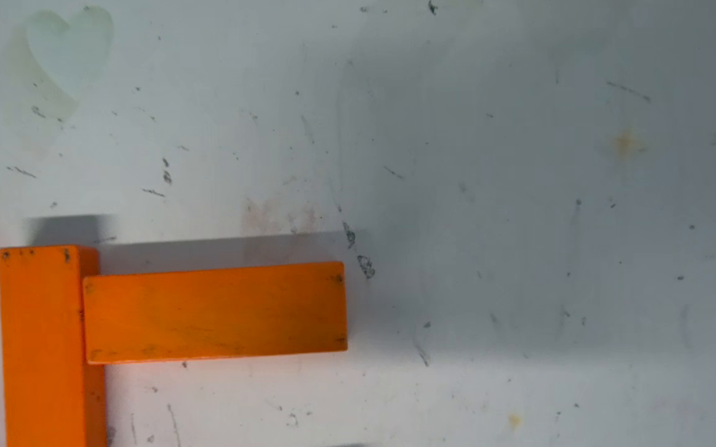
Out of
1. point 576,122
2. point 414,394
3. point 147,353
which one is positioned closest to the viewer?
point 147,353

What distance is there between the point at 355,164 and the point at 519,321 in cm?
8.1

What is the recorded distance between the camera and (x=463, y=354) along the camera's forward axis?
154mm

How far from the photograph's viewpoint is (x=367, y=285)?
0.155 m

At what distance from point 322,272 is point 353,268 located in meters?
0.018

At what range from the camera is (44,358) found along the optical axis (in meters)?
0.126

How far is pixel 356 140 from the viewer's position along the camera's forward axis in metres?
0.163

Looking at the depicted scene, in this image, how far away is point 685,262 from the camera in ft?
0.551

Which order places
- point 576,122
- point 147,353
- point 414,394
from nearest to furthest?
1. point 147,353
2. point 414,394
3. point 576,122

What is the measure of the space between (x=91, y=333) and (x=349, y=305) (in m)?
0.091

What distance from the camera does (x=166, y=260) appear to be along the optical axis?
0.149 meters

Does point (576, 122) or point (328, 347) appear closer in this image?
point (328, 347)

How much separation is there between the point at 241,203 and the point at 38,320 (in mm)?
81

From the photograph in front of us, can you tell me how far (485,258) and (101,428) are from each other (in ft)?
0.500

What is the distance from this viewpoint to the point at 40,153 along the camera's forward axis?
152mm

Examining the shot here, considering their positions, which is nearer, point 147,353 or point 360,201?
point 147,353

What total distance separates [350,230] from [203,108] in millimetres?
71

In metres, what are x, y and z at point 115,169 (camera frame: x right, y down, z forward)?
(-0.093, -0.019, 0.153)

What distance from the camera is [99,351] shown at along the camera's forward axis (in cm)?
12.8

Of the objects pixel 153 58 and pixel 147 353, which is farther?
pixel 153 58

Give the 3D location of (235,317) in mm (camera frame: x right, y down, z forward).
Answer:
(-42, 30, 135)

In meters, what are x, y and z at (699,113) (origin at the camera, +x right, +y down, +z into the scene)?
(0.122, -0.035, 0.177)

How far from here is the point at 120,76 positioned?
0.522 ft
